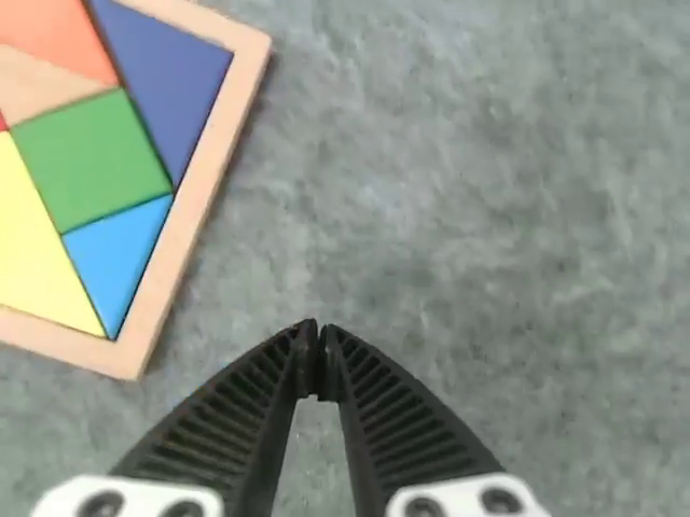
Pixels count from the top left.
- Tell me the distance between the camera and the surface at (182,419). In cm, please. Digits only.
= 9.0
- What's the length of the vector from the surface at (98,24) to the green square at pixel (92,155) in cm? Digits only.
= 4.4
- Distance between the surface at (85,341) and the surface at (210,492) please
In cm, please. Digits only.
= 9.7
